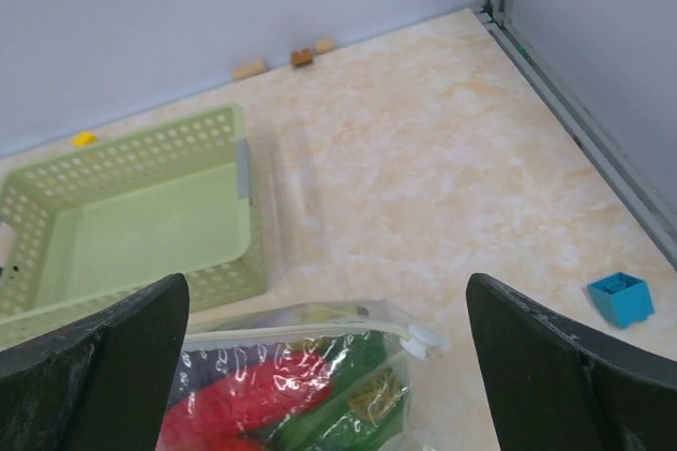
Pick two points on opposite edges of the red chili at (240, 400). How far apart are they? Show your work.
Physical span ≈ 3.1 cm
Opposite edges: (231, 374), (251, 430)
Span in pixels = sqrt((251 - 231)^2 + (430 - 374)^2) = 59 px
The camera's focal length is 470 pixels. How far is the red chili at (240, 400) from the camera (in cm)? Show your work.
Depth = focal length * physical span / span in pixels = 470 * 3.1 / 59 = 24.7 cm
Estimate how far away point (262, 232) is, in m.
0.51
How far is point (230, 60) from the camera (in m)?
0.69
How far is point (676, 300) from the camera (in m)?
0.38
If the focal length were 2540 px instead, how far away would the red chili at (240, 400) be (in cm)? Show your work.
Depth = focal length * physical span / span in pixels = 2540 * 3.1 / 59 = 133.5 cm
